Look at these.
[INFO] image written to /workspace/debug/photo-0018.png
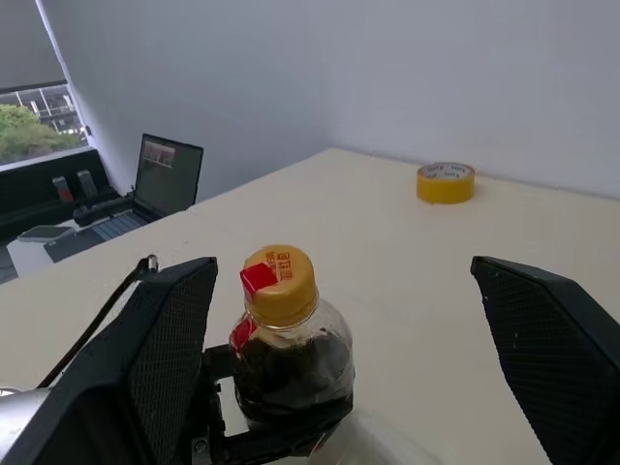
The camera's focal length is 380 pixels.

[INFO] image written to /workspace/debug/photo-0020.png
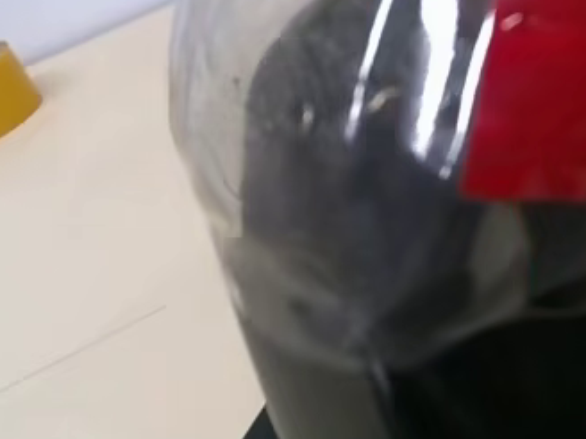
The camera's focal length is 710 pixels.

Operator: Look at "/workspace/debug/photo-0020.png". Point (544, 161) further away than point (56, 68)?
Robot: no
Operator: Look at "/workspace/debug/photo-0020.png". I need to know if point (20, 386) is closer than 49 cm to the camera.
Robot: yes
